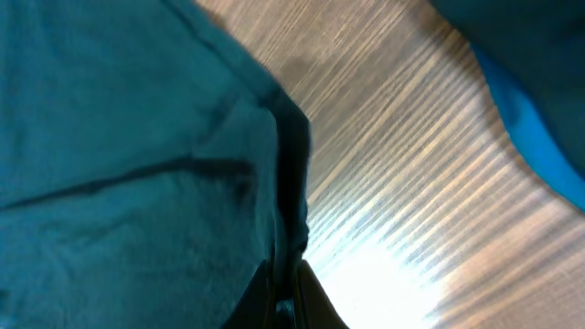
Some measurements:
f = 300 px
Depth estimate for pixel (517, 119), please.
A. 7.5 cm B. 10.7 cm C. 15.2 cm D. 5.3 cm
C
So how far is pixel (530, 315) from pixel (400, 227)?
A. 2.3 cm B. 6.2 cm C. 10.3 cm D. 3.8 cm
C
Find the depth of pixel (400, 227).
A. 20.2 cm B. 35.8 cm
A
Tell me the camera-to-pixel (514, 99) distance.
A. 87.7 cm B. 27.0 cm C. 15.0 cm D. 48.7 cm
C
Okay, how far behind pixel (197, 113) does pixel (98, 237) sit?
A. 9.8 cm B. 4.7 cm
B
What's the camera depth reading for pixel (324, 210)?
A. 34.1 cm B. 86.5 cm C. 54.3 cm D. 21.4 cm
D
